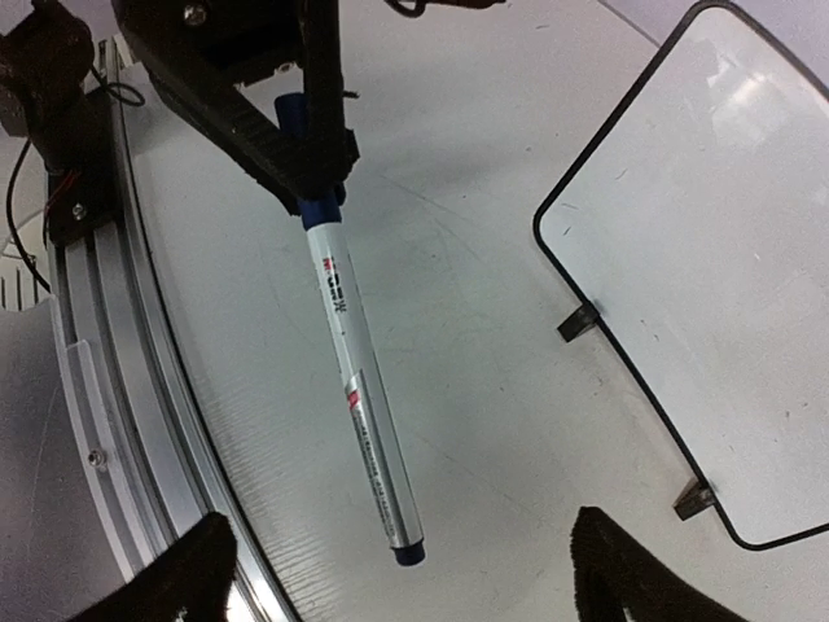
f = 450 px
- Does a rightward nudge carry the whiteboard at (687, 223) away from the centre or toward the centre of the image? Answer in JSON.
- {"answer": "away from the centre"}
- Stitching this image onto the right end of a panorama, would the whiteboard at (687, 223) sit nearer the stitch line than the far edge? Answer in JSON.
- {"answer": "no"}
